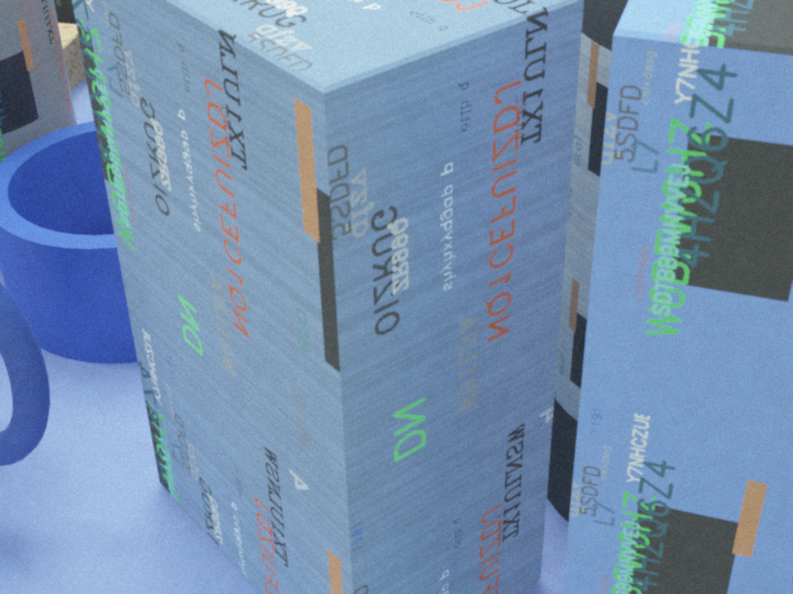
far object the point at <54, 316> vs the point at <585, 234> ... the point at <54, 316>
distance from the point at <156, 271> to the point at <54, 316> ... 4.9 inches
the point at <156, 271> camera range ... 12.2 inches
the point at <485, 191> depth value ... 9.9 inches
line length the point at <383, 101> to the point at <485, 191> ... 1.5 inches
